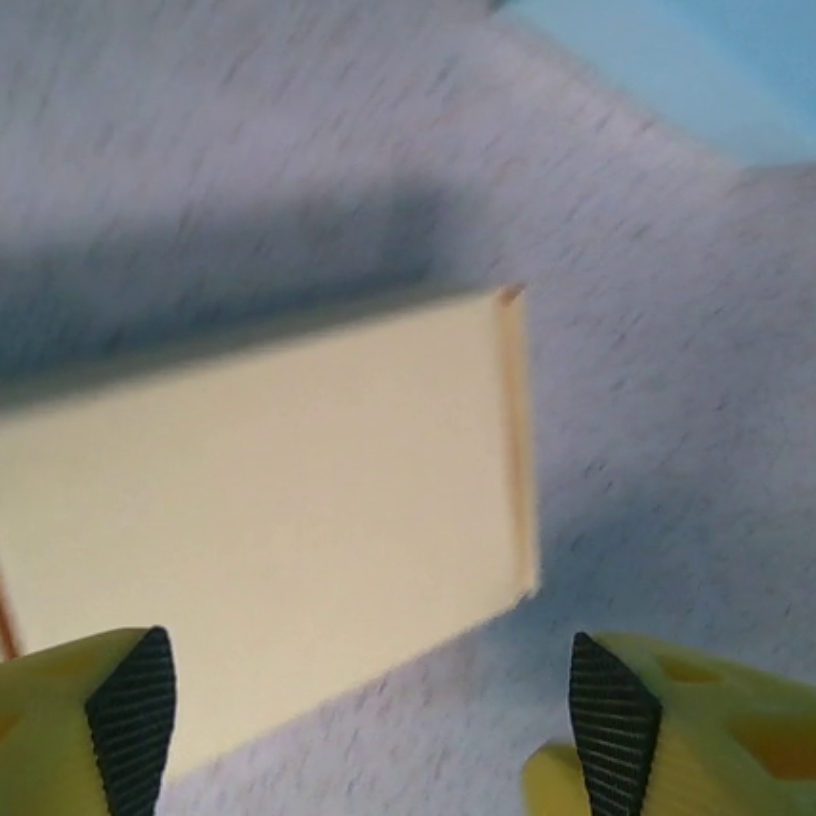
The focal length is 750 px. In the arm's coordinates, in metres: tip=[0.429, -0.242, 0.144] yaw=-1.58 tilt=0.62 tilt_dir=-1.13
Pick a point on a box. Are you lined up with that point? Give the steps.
Box: at (249, 511)
Going straight down, the gripper lands at: (159, 475)
Error right in the picture: about 0.021 m
Error up in the picture: about -0.013 m
Picture right, in the arm's axes = (cos(yaw), sin(yaw)) = (cos(-1.58), sin(-1.58)) = (-0.009, -1.000)
Picture up, in the arm's axes = (-sin(yaw), cos(yaw)) = (1.000, -0.009)
Move = error right * picture right + error up * picture up = 0.021 * (-0.009, -1.000) + (-0.013) * (1.000, -0.009) = (-0.013, -0.021) m
New position = tip + move = (0.429, -0.242) + (-0.013, -0.021) = (0.416, -0.263) m
Distance to move = sqrt((-0.013)^2 + (-0.021)^2) = 0.025 m
Lined up (within 0.02 m)? 0.025 >= 0.02, so no
